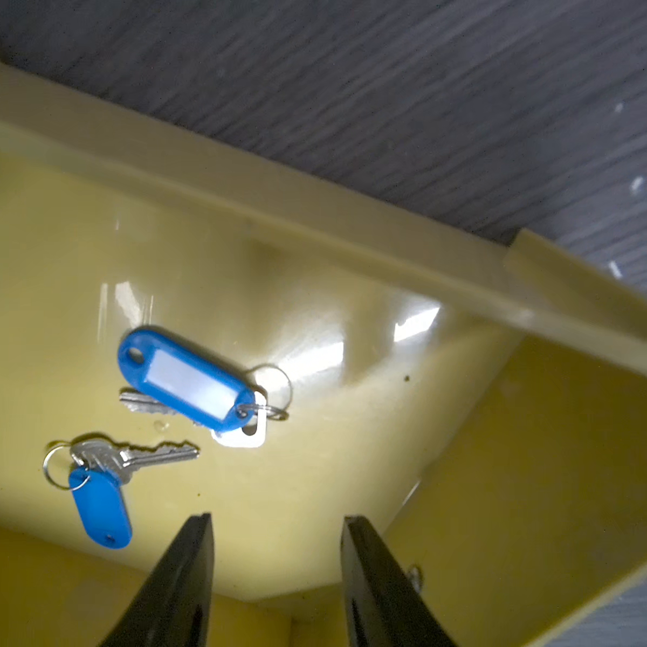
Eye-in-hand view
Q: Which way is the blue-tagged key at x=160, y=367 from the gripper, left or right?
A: left
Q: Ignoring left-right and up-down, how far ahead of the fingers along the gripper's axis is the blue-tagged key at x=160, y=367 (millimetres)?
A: 39
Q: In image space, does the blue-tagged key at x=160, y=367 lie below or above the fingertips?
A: above
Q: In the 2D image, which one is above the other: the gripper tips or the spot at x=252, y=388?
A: the spot at x=252, y=388
